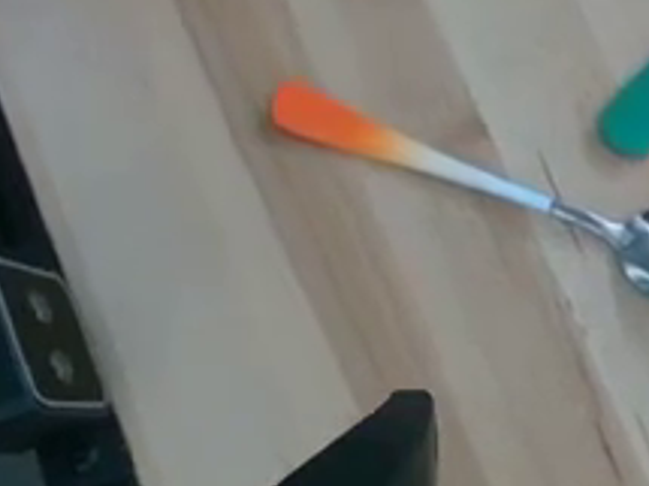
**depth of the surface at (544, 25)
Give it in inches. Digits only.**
12.7

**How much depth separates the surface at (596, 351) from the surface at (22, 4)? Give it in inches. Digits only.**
2.0

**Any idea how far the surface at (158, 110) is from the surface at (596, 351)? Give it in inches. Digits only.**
6.3

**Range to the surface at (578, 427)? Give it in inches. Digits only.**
11.5

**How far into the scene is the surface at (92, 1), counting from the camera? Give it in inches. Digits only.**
13.6

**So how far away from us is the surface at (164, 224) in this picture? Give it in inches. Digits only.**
12.8

